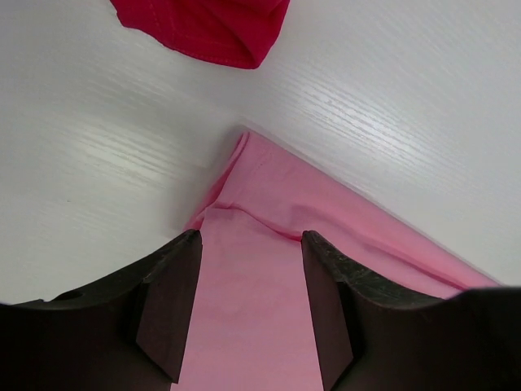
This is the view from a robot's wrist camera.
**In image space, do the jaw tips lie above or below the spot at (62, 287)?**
above

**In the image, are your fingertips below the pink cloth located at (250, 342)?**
nope

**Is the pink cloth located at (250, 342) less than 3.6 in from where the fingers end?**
nope

